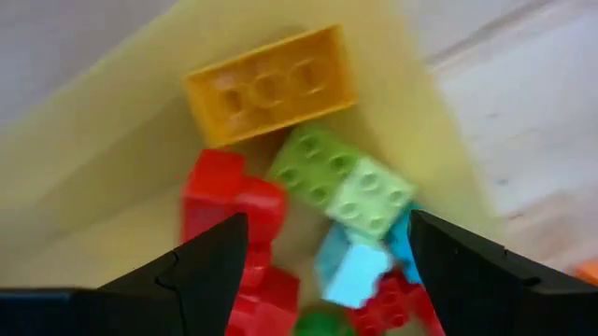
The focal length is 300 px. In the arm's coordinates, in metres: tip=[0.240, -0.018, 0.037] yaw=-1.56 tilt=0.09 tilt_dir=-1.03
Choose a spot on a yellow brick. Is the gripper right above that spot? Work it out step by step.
Yellow brick: pixel (271, 84)
Where the gripper would land: (320, 198)
Error right in the image ~ -0.020 m
Error up in the image ~ 0.048 m
Image right, in the arm's axes = (cos(yaw), sin(yaw)) = (cos(-1.56), sin(-1.56)) = (0.011, -1.000)
Image up, in the arm's axes = (-sin(yaw), cos(yaw)) = (1.000, 0.011)
Move = error right * image right + error up * image up = -0.020 * (0.011, -1.000) + 0.048 * (1.000, 0.011) = (0.048, 0.021) m
Goal = tip + move = (0.240, -0.018) + (0.048, 0.021) = (0.288, 0.003) m
Distance to move = sqrt(0.048**2 + 0.021**2) = 0.052 m
Lined up (within 0.02 m)? 0.052 >= 0.02, so no
